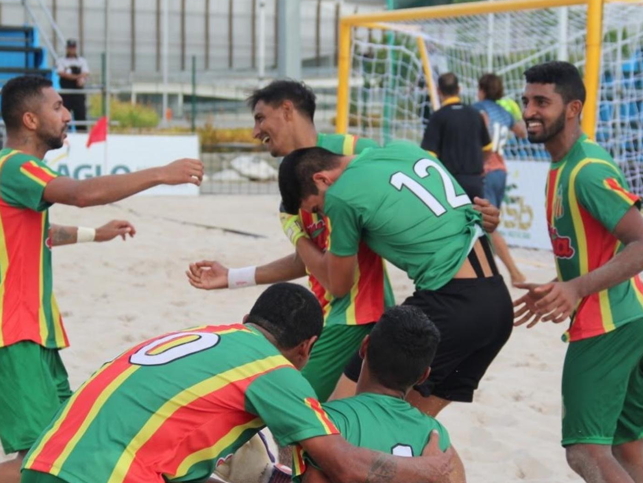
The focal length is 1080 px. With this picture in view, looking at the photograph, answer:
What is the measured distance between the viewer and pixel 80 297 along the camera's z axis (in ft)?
27.6

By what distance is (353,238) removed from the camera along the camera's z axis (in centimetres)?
375

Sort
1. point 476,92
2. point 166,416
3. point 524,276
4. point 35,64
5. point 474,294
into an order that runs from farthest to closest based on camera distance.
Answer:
point 35,64
point 476,92
point 524,276
point 474,294
point 166,416

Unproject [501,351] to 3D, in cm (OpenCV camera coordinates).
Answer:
(121, 74, 726)

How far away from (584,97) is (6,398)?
7.63 feet

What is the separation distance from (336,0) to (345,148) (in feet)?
142

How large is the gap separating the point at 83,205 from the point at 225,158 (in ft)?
57.2

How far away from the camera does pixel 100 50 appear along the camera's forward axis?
42520 mm

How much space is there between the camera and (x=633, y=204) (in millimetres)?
3636

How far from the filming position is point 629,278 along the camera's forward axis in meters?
3.61

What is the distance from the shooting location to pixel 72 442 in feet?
9.17

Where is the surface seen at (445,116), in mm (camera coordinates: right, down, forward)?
(1092, -1100, 9475)

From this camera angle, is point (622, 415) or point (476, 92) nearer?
point (622, 415)

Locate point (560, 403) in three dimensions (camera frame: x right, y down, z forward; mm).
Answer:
(1349, 909, 6057)

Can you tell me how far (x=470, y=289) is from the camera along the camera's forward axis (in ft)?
12.3

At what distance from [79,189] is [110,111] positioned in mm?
21398

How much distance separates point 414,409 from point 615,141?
7758 mm

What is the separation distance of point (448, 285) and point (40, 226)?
58.9 inches

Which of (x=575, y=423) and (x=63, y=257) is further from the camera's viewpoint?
(x=63, y=257)

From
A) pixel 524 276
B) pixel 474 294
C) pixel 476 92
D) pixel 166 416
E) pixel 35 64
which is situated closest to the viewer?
pixel 166 416

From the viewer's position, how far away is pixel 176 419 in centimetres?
279

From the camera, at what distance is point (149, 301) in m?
8.33
